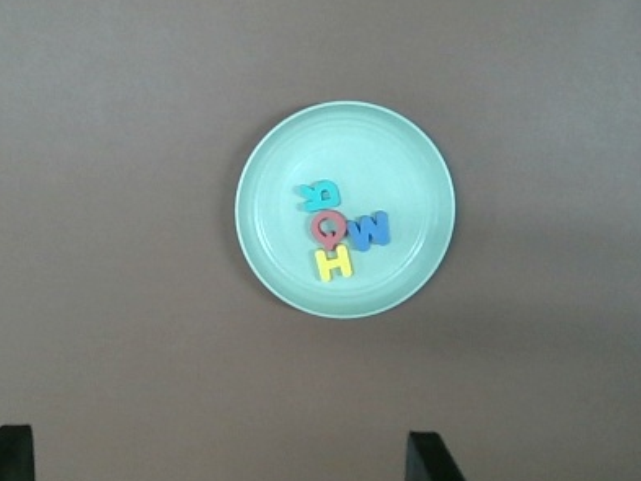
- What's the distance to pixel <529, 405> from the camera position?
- 649 millimetres
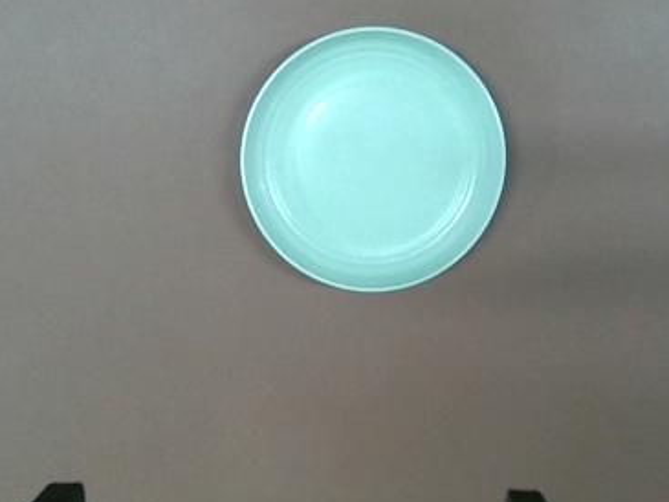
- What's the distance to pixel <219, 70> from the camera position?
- 542 millimetres
